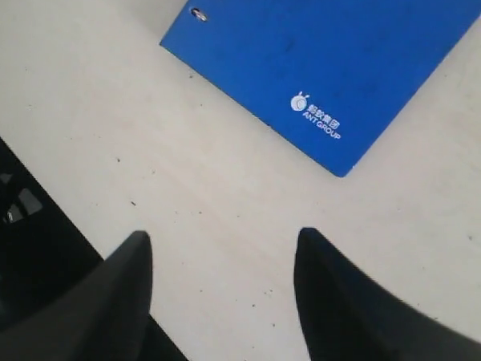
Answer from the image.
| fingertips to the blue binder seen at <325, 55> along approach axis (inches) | 5.7 |
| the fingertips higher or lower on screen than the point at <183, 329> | higher |
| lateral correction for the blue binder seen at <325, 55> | right |
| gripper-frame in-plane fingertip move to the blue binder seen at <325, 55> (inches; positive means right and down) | 2.5, -1.7 |
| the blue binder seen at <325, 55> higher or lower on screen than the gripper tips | higher |
